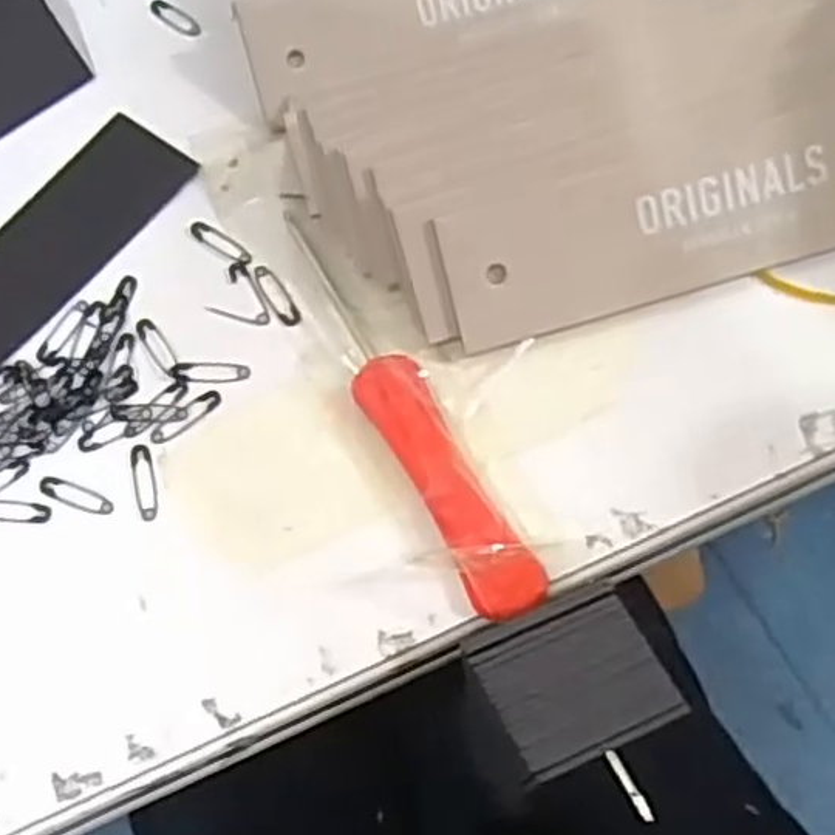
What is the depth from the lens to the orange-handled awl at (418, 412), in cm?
22.3
